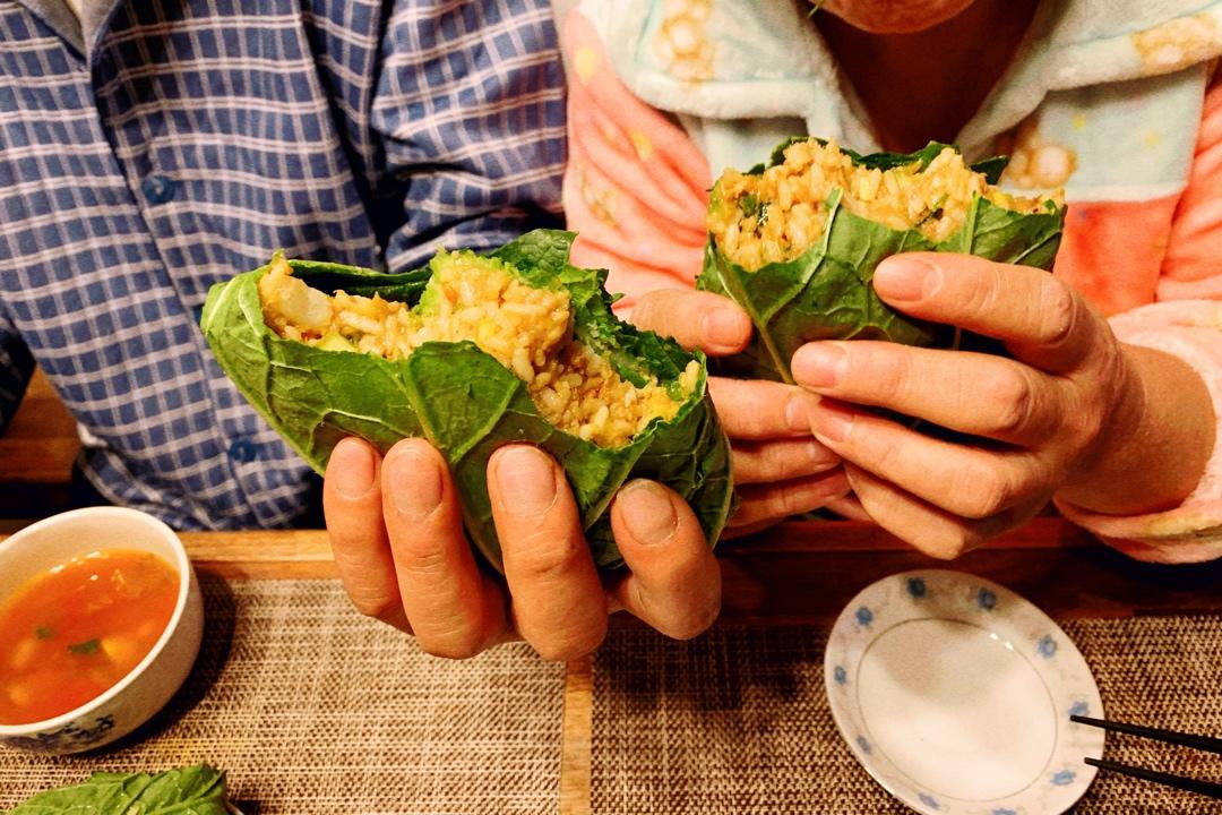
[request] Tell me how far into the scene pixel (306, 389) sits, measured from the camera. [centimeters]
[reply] The depth of pixel (306, 389) is 23.7 cm.
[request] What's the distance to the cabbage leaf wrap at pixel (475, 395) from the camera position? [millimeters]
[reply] The cabbage leaf wrap at pixel (475, 395) lies at roughly 229 mm from the camera.
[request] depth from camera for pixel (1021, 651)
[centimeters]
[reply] The distance from the camera to pixel (1021, 651) is 33.9 cm.
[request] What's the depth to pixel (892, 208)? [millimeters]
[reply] Seen from the camera, pixel (892, 208) lies at a depth of 271 mm.
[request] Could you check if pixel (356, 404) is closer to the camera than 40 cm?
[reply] yes
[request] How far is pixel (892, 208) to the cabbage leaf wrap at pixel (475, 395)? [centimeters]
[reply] The 3D distance between pixel (892, 208) and the cabbage leaf wrap at pixel (475, 395) comes to 12.1 cm.
